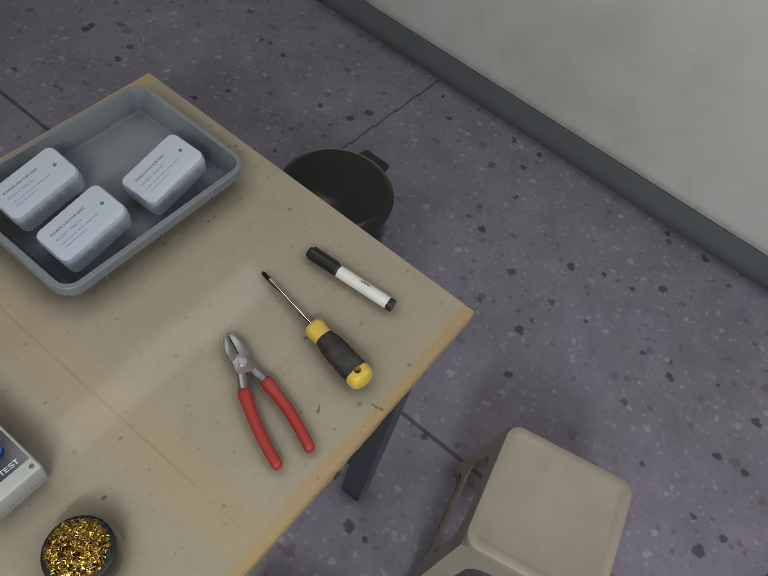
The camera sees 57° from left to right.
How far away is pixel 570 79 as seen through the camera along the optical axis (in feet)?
6.644

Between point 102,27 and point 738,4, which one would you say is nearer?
point 738,4

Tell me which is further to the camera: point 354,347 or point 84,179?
point 84,179

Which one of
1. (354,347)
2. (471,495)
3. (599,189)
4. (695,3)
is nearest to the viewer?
(354,347)

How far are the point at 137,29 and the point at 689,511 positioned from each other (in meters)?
2.064

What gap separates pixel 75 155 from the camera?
3.203ft

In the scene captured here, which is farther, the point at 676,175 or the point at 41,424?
the point at 676,175

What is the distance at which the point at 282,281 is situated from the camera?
92.3 centimetres

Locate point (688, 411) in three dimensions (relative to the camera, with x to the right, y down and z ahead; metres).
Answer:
(0.760, 0.308, 1.779)

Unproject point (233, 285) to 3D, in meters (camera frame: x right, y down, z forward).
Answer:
(-0.192, -0.003, 0.908)

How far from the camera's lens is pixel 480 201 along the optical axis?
2056 mm

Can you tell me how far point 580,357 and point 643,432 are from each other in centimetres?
23.3

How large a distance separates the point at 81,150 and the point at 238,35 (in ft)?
4.739

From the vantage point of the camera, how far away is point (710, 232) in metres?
2.036

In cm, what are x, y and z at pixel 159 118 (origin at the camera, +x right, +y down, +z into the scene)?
(-32.3, -24.4, 102.4)

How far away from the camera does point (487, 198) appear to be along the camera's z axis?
206.7cm

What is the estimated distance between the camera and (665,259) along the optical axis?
204.5cm

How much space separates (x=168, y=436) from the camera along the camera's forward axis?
0.789 m

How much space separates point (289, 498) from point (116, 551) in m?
0.179

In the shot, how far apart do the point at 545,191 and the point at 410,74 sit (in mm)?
598

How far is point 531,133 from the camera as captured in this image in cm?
222.0

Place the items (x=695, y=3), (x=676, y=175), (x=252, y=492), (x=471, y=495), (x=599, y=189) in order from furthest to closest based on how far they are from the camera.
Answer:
1. (x=599, y=189)
2. (x=676, y=175)
3. (x=695, y=3)
4. (x=471, y=495)
5. (x=252, y=492)

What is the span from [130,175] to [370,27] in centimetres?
163.9
